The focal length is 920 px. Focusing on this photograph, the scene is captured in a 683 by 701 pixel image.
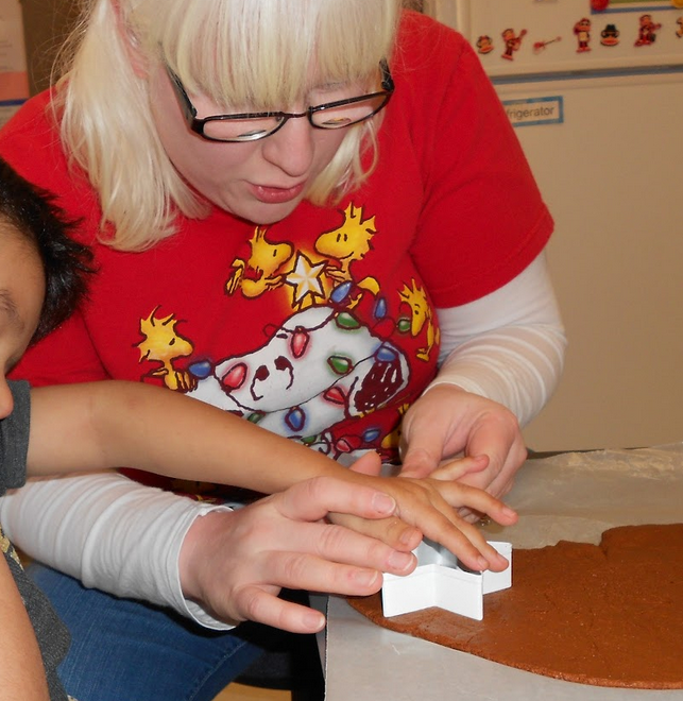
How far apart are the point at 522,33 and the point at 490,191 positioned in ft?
4.28

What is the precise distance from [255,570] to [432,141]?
1.74ft

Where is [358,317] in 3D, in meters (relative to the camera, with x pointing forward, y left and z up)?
(1.00, -0.02, 0.04)

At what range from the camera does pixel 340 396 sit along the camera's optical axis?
3.38 feet

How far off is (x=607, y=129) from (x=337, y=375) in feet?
4.98

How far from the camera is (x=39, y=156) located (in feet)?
3.00

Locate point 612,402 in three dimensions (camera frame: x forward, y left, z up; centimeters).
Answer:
(238, -70, -13)

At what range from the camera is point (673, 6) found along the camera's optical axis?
2.17 metres

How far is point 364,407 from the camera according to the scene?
1.05 metres

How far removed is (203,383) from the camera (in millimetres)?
970

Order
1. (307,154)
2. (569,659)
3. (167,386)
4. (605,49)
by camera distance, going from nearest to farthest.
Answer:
(569,659) < (307,154) < (167,386) < (605,49)

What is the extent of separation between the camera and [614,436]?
7.86ft

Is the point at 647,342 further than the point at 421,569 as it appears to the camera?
Yes

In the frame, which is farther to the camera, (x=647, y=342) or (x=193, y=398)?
(x=647, y=342)

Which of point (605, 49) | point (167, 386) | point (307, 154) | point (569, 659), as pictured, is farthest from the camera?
point (605, 49)

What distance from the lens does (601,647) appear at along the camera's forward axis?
635mm

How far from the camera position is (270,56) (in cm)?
71

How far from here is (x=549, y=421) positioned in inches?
94.2

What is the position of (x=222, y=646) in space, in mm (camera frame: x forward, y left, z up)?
(946, 122, -303)

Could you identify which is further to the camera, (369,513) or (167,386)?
(167,386)

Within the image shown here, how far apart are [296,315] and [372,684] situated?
46 cm

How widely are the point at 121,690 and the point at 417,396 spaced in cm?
48

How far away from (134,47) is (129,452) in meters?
0.37
